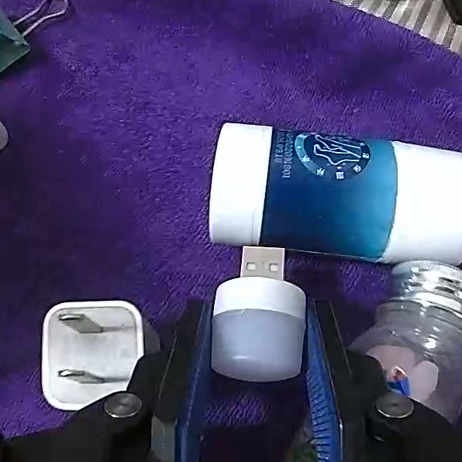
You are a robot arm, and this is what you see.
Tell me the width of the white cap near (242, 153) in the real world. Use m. 0.014
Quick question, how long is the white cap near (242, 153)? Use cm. 3.3
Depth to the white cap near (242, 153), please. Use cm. 12.6
